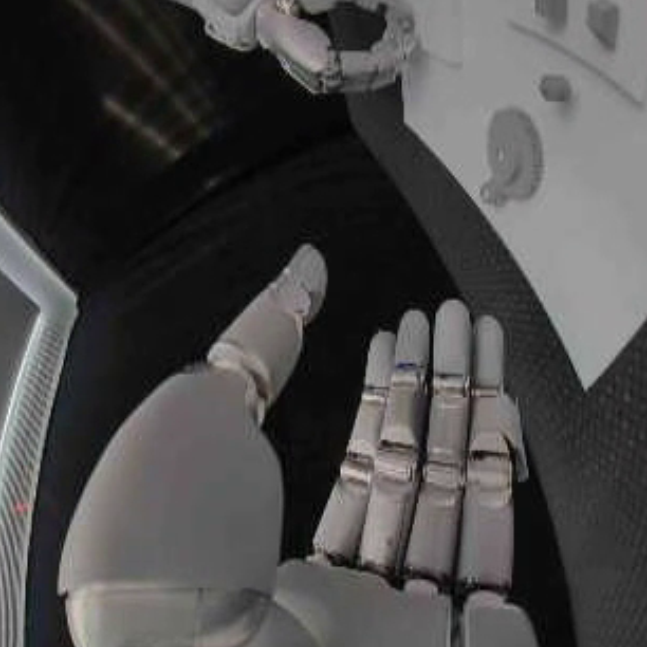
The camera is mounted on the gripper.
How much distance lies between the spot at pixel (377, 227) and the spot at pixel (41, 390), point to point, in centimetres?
137.8 centimeters
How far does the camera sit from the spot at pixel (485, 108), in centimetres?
19.6 centimeters
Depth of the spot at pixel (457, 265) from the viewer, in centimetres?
35.4 centimeters
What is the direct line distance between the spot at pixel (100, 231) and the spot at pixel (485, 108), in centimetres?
151.0 centimeters
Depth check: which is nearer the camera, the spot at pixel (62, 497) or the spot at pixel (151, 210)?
the spot at pixel (62, 497)
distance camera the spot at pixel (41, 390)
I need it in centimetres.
81.0 centimeters
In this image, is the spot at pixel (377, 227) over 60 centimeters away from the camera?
yep
